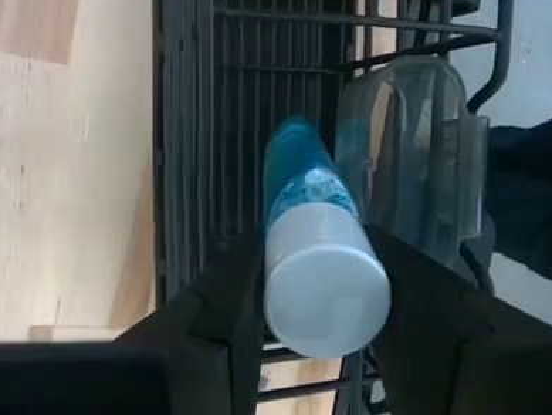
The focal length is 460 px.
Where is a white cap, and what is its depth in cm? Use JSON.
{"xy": [325, 279], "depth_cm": 8.0}
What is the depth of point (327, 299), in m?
0.081
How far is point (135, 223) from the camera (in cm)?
18.4
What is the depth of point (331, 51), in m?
0.198
